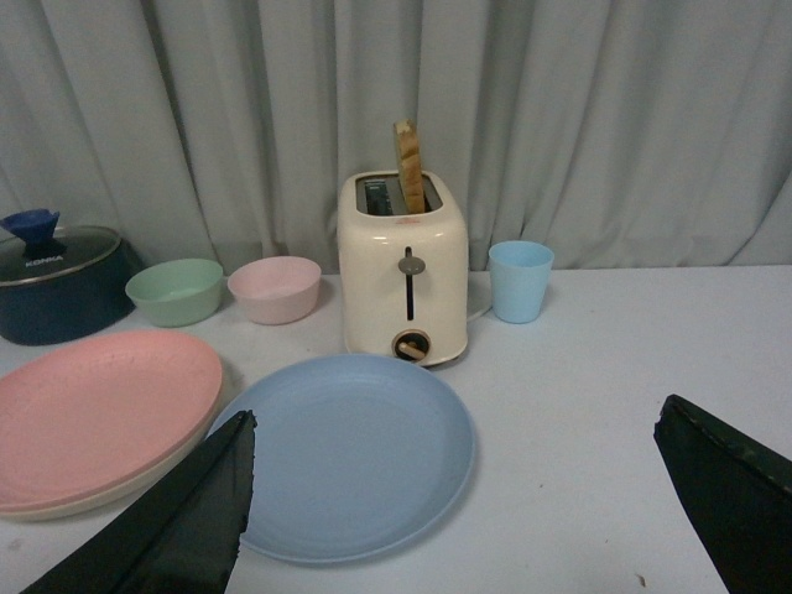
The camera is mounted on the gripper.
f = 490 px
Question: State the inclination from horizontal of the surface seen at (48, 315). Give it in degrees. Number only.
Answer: 85

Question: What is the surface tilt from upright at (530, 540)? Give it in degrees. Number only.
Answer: 90

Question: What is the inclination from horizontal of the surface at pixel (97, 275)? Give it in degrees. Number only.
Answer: 89

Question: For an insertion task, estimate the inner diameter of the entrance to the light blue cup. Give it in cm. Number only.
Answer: 6.7

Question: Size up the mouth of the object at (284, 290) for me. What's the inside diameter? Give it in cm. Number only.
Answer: 10.5

